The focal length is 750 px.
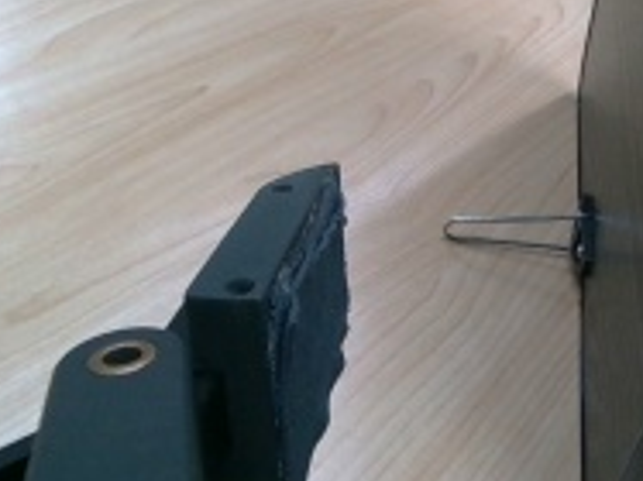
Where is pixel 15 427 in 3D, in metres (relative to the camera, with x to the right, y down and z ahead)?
(-0.100, 0.062, 0.272)

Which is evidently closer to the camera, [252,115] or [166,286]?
[166,286]

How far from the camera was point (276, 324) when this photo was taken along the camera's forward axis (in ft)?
0.254

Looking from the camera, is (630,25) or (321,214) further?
(630,25)

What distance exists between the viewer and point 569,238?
0.376 m

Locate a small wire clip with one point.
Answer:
[524, 228]

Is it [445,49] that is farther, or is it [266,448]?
[445,49]

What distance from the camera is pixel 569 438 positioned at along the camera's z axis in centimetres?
31.1

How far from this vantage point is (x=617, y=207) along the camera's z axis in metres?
0.298

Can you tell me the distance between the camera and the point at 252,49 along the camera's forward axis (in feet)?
1.364

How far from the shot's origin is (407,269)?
34.8cm

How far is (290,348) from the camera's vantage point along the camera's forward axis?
81 mm

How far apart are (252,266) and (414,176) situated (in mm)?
312

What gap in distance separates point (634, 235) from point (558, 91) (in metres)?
0.226

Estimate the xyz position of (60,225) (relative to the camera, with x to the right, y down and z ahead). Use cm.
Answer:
(-10.3, -0.7, 32.3)

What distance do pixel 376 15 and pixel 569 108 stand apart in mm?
135

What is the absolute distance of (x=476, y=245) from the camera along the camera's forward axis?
36.6 centimetres

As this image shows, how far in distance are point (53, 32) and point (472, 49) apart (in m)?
0.239
